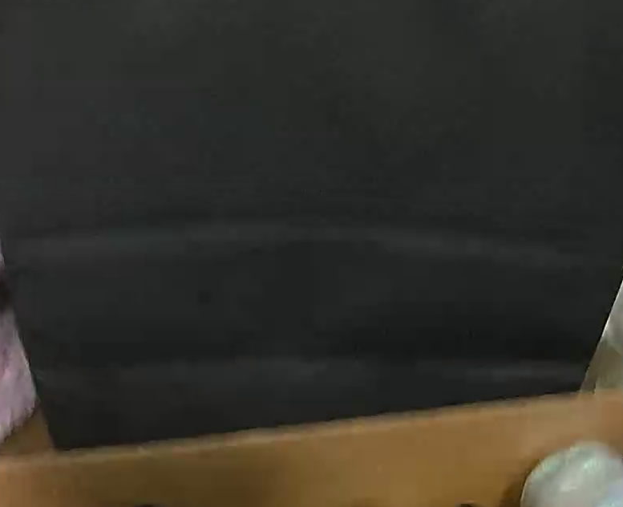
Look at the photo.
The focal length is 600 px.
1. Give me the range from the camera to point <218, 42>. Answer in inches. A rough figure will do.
Approximately 8 inches.
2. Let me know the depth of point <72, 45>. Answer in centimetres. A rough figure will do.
Approximately 19 centimetres.
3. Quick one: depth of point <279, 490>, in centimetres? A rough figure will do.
Approximately 22 centimetres.
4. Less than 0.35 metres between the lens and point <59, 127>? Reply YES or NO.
YES.
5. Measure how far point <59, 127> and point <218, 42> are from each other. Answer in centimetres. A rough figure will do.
Approximately 6 centimetres.
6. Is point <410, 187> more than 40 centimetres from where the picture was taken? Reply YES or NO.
NO.
